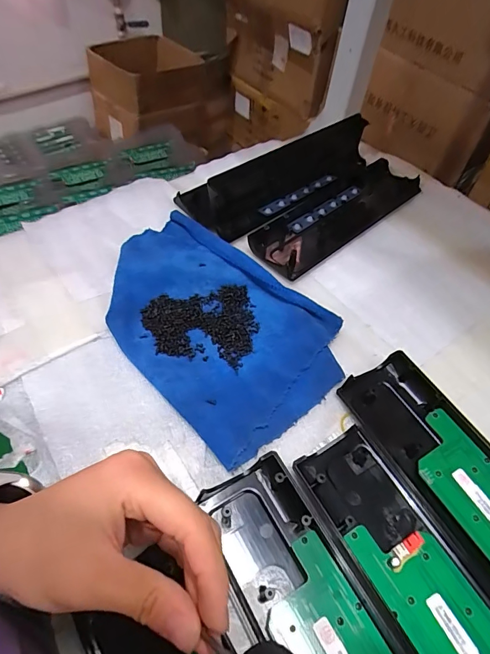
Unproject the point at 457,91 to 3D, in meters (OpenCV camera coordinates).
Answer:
(0.540, -0.600, 1.014)

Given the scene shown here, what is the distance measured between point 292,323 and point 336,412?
8.8 centimetres

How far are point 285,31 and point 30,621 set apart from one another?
4.831 ft

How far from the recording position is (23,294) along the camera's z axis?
366mm

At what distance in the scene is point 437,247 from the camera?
17.40 inches

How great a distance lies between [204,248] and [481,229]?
324 mm

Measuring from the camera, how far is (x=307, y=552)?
252 millimetres

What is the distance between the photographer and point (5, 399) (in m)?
0.315

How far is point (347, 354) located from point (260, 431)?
0.363 feet

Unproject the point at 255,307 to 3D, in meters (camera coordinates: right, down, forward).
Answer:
(0.010, -0.018, 0.377)

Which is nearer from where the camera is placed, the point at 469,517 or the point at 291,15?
the point at 469,517

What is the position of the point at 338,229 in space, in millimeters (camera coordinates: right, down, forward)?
(106, -110, 451)

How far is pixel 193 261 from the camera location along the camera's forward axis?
398 mm

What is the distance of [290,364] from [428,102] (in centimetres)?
106.9

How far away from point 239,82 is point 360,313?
1433 mm

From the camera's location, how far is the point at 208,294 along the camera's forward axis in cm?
38.1

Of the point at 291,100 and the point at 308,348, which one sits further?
the point at 291,100

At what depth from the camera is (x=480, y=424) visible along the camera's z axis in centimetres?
32.3

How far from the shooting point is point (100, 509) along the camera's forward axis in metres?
0.180

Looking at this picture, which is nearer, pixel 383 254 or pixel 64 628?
pixel 64 628

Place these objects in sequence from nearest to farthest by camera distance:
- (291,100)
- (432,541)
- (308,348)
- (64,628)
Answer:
(64,628), (432,541), (308,348), (291,100)

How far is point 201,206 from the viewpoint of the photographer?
48.5cm

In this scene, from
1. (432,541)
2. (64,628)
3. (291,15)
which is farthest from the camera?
(291,15)
